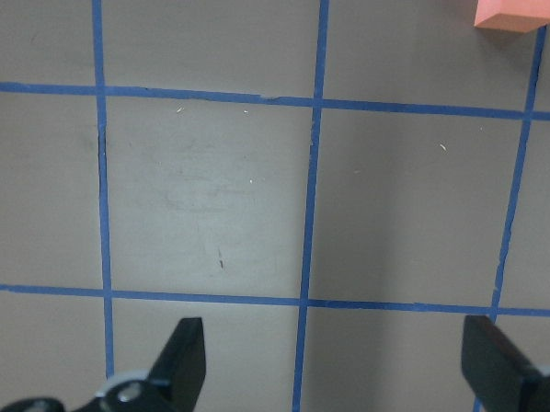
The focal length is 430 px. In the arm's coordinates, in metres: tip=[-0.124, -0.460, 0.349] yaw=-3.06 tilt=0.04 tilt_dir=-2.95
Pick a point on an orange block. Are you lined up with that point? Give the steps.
Orange block: pixel (518, 16)
Going straight down, the gripper lands at: (306, 192)
Gap right in the image ~ 0.203 m
Gap up in the image ~ 0.176 m
Image right, in the arm's axes = (cos(yaw), sin(yaw)) = (cos(-3.06), sin(-3.06)) = (-0.997, -0.082)
Image up, in the arm's axes = (-sin(yaw), cos(yaw)) = (0.082, -0.997)
Move = gap right * image right + gap up * image up = 0.203 * (-0.997, -0.082) + 0.176 * (0.082, -0.997) = (-0.188, -0.192) m
Target = tip + move = (-0.124, -0.460) + (-0.188, -0.192) = (-0.312, -0.652) m
Length of the move = sqrt((-0.188)**2 + (-0.192)**2) = 0.269 m
Lined up (within 0.02 m)? 0.269 >= 0.02, so no
